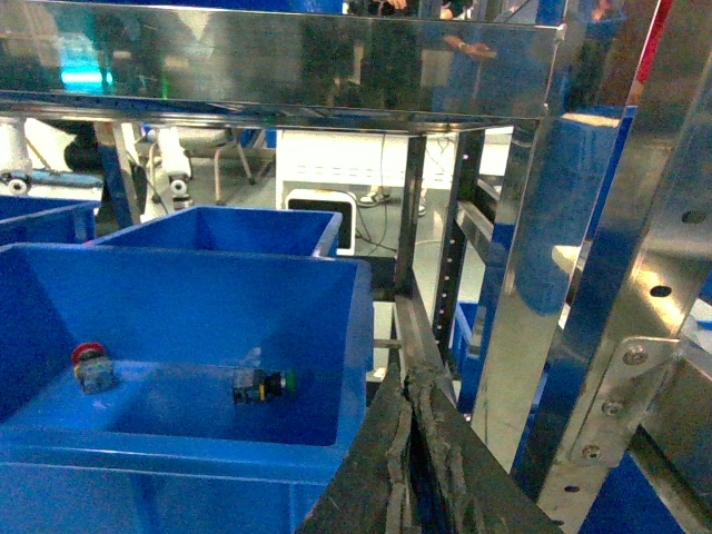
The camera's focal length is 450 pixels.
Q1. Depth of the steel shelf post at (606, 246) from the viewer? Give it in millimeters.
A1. Close to 288 mm.

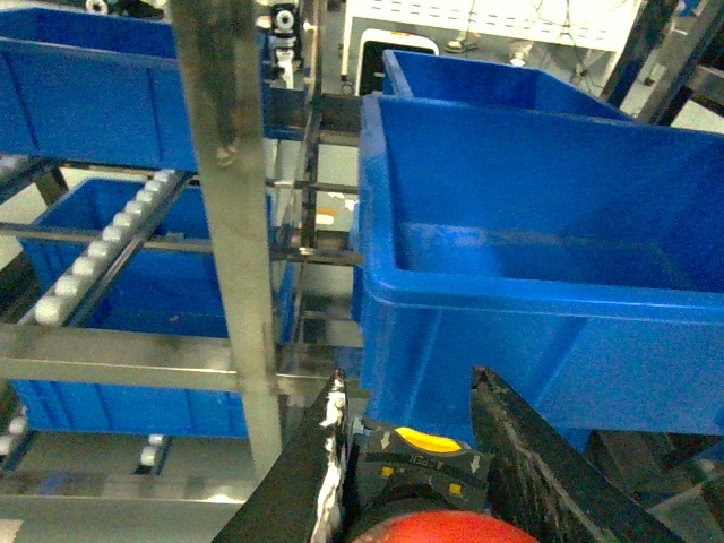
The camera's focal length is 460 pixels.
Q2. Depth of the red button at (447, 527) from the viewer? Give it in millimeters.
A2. Close to 63 mm.

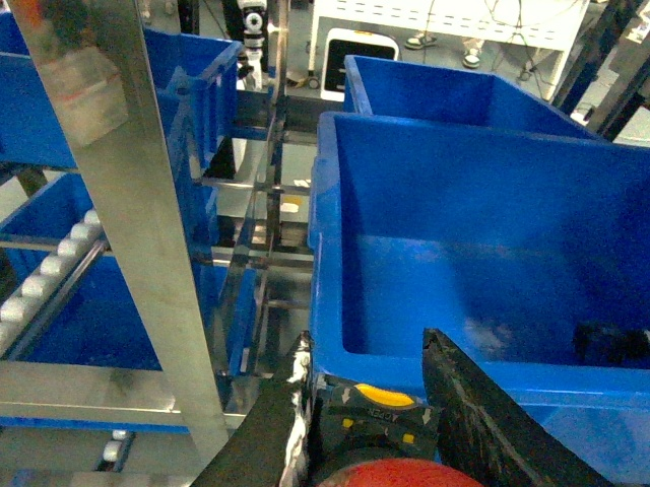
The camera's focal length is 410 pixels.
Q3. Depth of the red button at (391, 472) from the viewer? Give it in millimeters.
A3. Close to 63 mm.

